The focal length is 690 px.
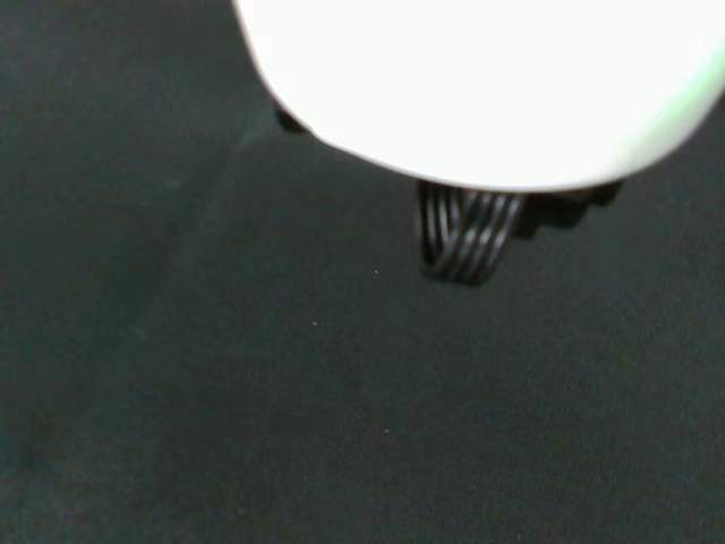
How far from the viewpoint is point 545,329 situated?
224mm

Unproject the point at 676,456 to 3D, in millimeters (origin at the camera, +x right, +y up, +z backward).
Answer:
(91, -53, -204)

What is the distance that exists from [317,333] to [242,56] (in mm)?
128

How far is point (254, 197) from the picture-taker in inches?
10.29

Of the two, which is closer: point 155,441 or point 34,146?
point 155,441

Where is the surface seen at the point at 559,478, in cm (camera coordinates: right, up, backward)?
(5.7, -6.1, -20.6)

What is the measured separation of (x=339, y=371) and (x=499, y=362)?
52 mm

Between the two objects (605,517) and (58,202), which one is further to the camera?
(58,202)

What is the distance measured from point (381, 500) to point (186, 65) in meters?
0.193

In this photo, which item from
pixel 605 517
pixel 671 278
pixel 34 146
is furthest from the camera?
pixel 34 146

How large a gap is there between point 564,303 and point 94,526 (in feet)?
0.547

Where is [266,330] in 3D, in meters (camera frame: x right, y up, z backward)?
(-0.034, -0.020, -0.239)

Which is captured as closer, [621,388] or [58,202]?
[621,388]

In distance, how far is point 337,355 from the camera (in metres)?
0.232

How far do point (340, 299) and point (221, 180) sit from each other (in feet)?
0.230

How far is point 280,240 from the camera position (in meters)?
0.252

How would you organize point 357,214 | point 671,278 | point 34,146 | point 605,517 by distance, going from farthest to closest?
1. point 34,146
2. point 357,214
3. point 671,278
4. point 605,517

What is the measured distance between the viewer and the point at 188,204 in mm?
265

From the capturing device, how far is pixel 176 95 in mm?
286

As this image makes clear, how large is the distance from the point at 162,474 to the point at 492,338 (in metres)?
0.115

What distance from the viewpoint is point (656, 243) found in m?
0.230

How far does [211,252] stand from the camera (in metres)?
0.255

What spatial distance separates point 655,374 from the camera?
0.214 m
